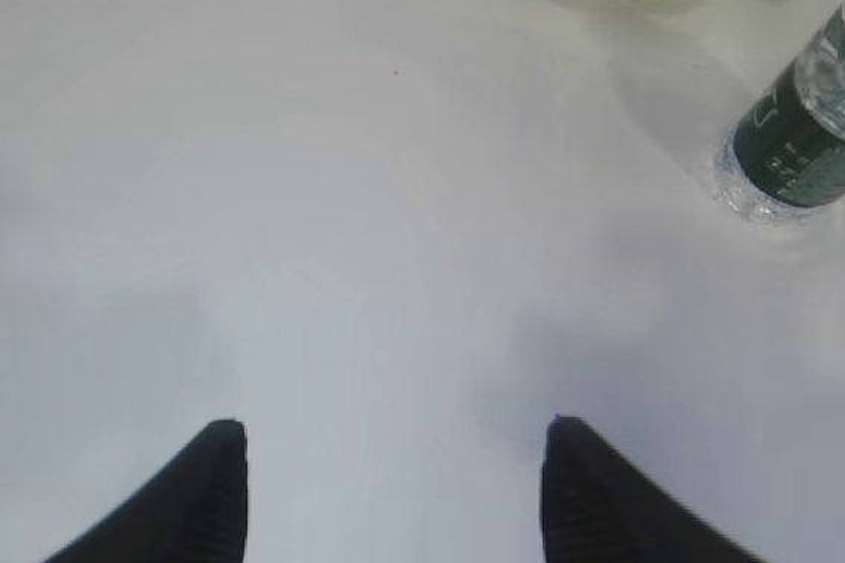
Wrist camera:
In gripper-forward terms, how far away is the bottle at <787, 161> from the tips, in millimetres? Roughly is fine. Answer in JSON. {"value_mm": 224}
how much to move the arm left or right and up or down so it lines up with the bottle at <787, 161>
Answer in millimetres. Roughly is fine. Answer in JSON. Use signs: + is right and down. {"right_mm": 174, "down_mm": -7}
